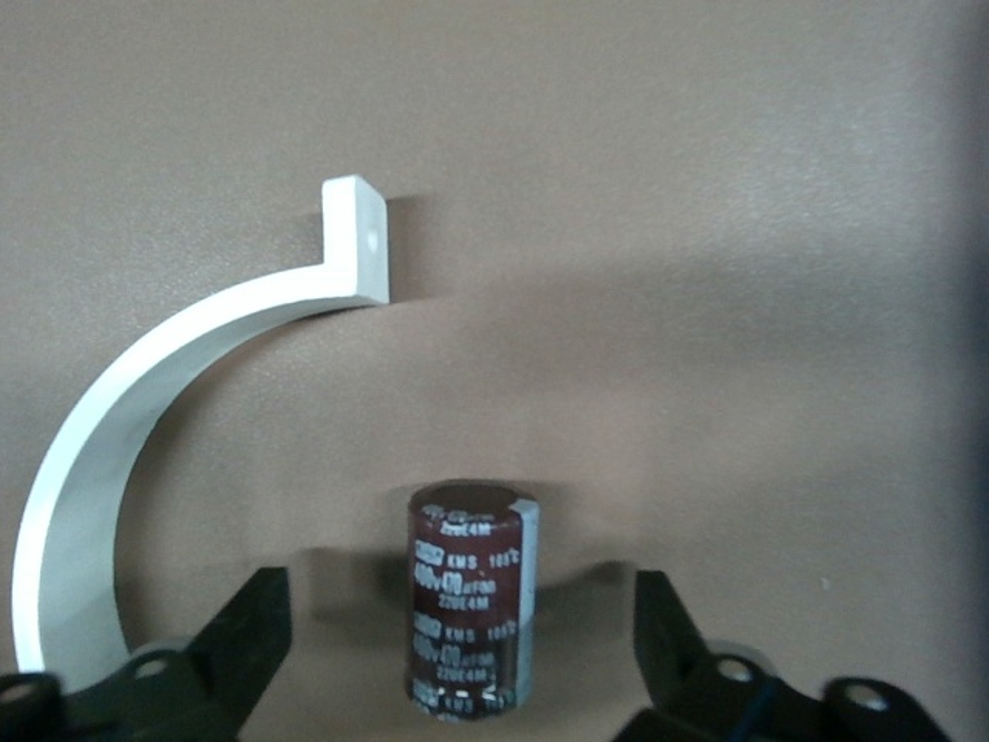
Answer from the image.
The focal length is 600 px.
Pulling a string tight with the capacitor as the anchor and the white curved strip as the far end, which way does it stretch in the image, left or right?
left
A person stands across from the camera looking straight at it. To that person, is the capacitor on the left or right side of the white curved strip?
left
